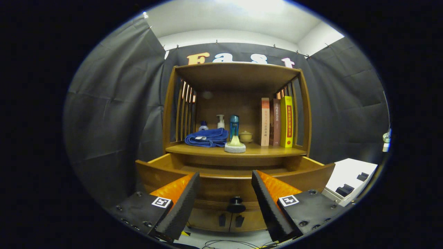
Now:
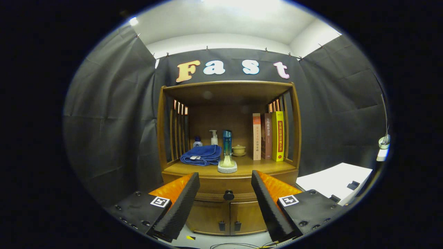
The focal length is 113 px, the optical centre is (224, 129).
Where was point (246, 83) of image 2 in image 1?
[256, 65]
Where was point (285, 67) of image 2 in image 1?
[292, 63]
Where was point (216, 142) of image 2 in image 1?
[222, 127]
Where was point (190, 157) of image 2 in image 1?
[195, 137]
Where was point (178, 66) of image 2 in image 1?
[188, 57]
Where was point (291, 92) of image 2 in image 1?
[300, 79]
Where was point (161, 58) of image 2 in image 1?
[171, 50]
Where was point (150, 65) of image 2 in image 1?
[160, 56]
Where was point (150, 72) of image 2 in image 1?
[160, 62]
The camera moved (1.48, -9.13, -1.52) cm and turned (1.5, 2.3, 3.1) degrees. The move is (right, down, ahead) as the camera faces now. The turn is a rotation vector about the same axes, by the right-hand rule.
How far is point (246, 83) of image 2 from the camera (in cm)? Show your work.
Same point in image 1: (256, 65)
Lens distortion: too large to triangulate
Estimated depth ≈ 43.1 cm
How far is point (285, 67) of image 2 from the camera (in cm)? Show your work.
Same point in image 1: (292, 63)
Lens distortion: too large to triangulate
Estimated depth ≈ 119.0 cm
